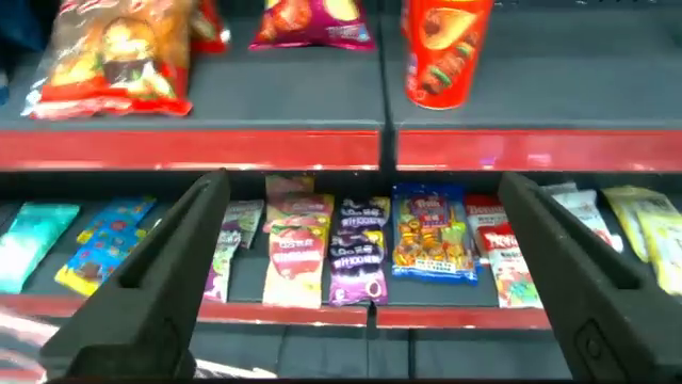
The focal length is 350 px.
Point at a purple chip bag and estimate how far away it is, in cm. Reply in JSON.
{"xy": [302, 21], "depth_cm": 43.6}
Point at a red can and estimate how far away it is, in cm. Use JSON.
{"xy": [449, 21], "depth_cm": 29.8}
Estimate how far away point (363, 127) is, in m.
0.341
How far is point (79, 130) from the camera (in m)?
0.367
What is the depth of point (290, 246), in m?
0.695
